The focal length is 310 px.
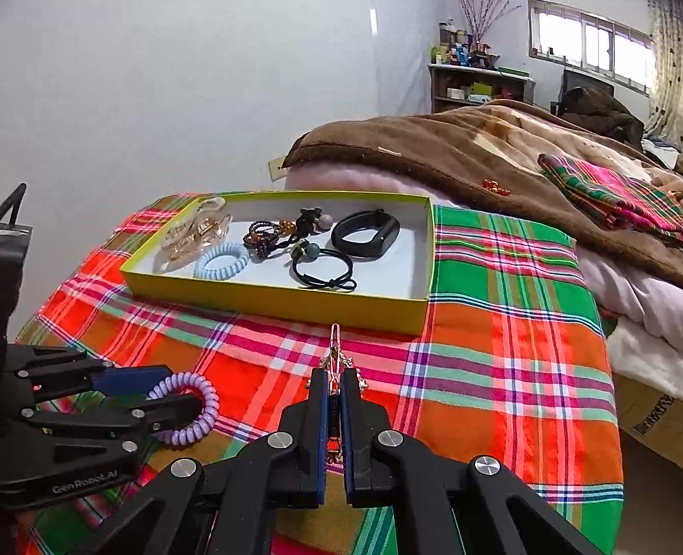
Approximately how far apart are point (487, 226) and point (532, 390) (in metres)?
0.192

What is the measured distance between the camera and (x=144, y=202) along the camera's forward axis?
2.772 feet

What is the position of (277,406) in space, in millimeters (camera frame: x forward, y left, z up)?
(167, 37, -75)

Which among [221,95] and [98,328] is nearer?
[98,328]

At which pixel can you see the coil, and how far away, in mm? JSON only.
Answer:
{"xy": [204, 411], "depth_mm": 161}

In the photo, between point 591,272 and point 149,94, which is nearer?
point 591,272

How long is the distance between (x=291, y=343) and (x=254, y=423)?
2.44 inches

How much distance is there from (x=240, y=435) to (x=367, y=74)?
173.1 cm

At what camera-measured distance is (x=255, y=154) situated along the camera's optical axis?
112.4cm

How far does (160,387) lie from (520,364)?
23.2cm

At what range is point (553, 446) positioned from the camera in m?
0.125

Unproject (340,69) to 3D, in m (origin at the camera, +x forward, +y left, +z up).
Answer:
(1.260, -0.004, 1.009)

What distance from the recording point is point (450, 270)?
24.9 cm

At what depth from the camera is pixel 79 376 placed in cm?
13.1

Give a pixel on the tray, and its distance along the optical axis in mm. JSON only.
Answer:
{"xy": [282, 305], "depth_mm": 211}

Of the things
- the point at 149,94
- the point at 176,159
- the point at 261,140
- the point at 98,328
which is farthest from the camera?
the point at 261,140

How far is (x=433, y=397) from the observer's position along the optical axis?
16.3 centimetres

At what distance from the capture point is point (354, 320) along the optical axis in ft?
0.670

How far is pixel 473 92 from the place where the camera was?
5.983 feet

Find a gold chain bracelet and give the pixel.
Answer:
(334, 345)
